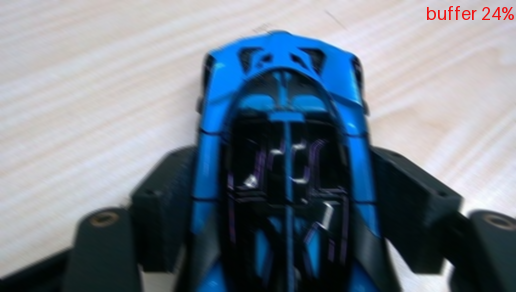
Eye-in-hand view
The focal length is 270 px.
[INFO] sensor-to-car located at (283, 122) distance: 8.1 centimeters
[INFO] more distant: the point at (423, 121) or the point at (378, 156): the point at (423, 121)
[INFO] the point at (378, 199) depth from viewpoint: 8.3 centimeters
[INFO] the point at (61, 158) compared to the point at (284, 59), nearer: the point at (284, 59)
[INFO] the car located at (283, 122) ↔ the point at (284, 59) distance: 3.1 centimeters
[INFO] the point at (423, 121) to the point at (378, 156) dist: 7.1 centimeters
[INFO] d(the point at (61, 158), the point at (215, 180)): 8.7 centimeters
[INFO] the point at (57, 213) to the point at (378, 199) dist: 12.6 centimeters
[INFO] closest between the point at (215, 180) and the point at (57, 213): the point at (215, 180)
